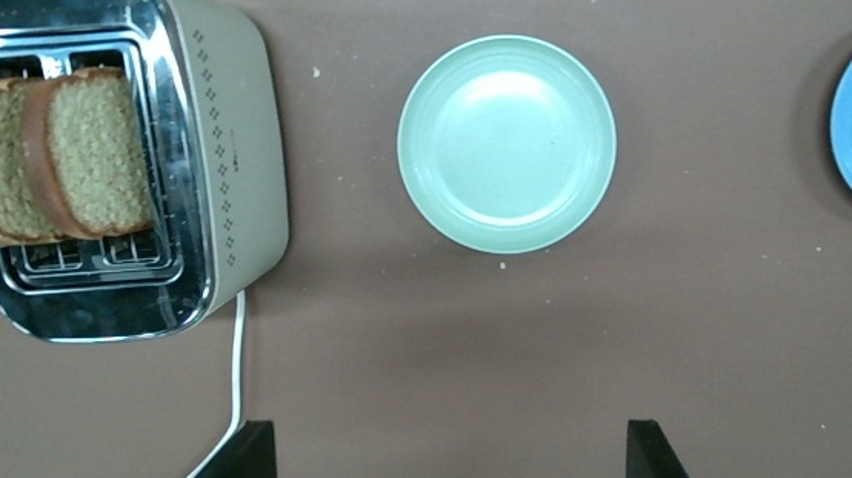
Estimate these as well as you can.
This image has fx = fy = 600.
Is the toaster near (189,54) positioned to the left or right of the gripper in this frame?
left
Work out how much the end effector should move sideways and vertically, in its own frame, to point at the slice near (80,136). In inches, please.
left by 9.5, up by 3.5
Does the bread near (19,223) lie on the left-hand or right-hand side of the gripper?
left
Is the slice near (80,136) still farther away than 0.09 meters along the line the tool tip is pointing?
yes
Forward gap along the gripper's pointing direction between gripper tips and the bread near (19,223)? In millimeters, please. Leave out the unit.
213
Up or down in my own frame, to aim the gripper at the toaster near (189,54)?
up
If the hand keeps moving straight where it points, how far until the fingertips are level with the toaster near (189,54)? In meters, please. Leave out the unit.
0.241
